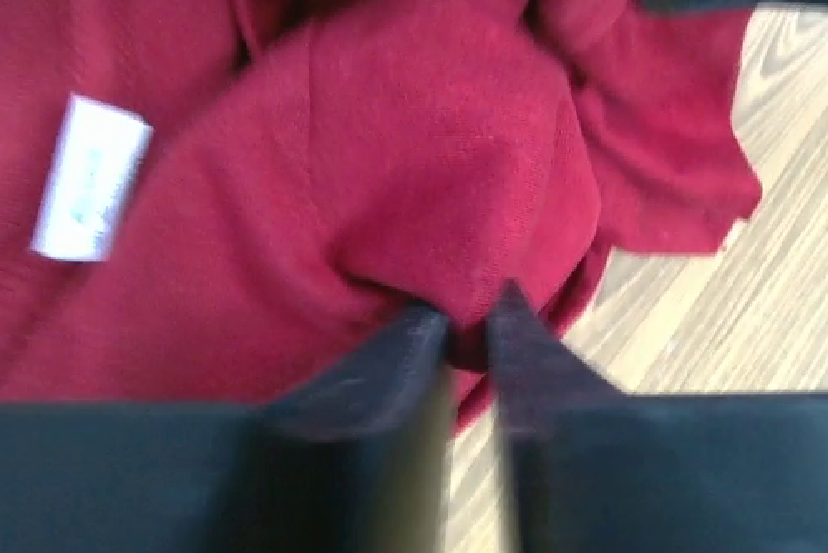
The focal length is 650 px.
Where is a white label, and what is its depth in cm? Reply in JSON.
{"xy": [88, 176], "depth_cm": 11.8}
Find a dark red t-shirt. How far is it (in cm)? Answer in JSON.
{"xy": [428, 140], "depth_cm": 12.3}
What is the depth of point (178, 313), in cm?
12.2
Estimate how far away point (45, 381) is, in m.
0.122
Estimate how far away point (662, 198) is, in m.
0.235
